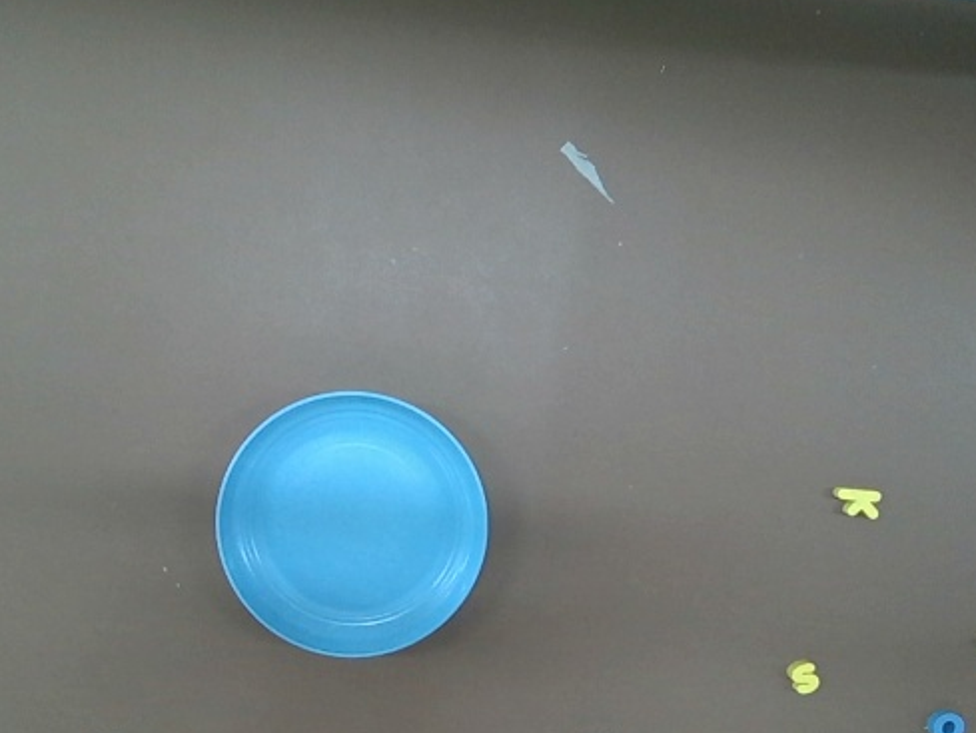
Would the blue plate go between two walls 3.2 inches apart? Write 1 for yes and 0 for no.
0
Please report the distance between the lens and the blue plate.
22.9 inches.
